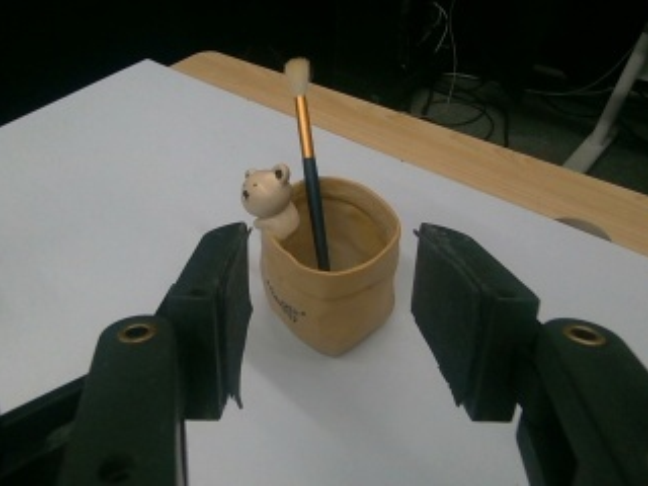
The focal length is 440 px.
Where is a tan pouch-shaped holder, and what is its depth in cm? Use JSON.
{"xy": [333, 306], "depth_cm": 22.6}
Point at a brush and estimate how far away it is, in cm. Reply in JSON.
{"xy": [296, 69], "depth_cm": 24.6}
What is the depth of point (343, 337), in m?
0.246
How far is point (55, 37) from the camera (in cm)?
76.0
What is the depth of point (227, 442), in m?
0.235
